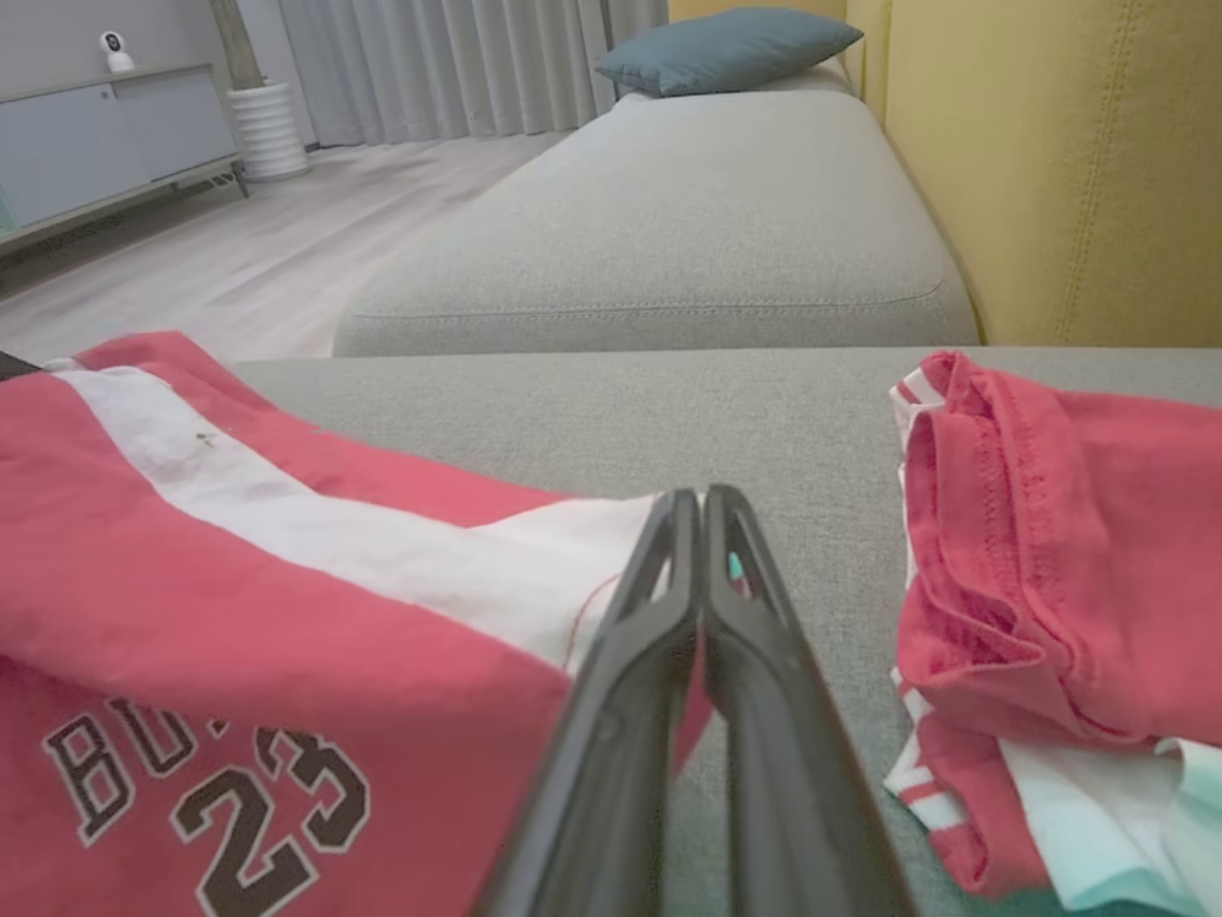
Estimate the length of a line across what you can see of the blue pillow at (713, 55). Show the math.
Physical size ≈ 53.2 cm
Opposite edges: (613, 79), (844, 24)
Apparent size = √((844 − 613)² + (79 − 24)²) = 237 px
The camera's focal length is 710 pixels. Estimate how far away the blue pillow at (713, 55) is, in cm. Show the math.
Distance = focal length × physical size ÷ apparent size = 710 × 53.2 ÷ 237 = 159.4 cm
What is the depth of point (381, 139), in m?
3.709
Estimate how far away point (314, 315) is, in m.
1.583
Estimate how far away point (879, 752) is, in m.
0.169
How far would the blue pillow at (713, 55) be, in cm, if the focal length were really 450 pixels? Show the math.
Distance = focal length × physical size ÷ apparent size = 450 × 53.2 ÷ 237 = 101.0 cm
